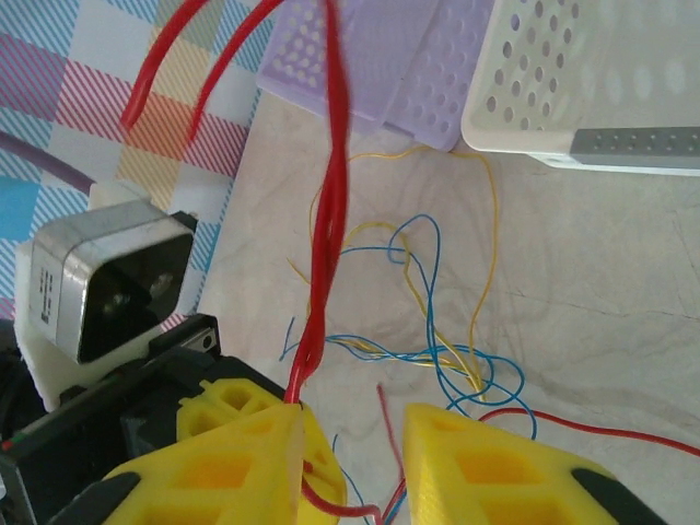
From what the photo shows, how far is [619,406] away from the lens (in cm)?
22.2

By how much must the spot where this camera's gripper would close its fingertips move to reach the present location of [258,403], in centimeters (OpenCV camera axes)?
(-3.4, 1.7, 6.8)

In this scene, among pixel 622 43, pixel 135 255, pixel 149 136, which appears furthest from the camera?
pixel 149 136

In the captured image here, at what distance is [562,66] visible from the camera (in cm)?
25.8

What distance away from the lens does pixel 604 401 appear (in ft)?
0.749

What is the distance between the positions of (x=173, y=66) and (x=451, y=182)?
1.682 feet

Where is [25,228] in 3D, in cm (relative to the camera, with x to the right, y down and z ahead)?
(-45.2, -5.1, 60.2)

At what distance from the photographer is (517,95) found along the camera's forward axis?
0.243 metres

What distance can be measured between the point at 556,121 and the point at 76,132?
0.617m

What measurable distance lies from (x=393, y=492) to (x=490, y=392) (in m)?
0.120

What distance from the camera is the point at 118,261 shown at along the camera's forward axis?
0.120m

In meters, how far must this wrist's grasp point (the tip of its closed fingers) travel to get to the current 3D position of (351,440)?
0.308

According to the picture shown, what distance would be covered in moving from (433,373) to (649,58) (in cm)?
23.6

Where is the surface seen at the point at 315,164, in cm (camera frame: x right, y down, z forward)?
(-3.4, -11.6, 50.2)

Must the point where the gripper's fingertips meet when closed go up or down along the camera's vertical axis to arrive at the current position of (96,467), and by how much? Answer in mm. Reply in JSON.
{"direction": "down", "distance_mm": 33}

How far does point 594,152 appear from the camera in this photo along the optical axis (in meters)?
0.173

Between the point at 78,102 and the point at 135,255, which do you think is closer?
the point at 135,255

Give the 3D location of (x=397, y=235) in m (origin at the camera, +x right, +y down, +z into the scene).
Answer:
(0.046, -0.025, 0.375)

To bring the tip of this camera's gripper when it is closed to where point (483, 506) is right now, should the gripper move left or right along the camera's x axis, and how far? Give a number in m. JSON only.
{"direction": "right", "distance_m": 0.017}

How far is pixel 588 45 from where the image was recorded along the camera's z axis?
0.855 feet

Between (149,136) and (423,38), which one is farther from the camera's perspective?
(149,136)

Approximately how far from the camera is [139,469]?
0.214ft

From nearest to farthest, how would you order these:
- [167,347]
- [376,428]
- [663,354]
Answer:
[167,347], [663,354], [376,428]

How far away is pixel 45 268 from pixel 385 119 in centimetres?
22.4

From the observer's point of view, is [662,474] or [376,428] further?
[376,428]

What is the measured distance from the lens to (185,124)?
0.675 metres

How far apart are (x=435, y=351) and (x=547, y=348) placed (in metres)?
0.084
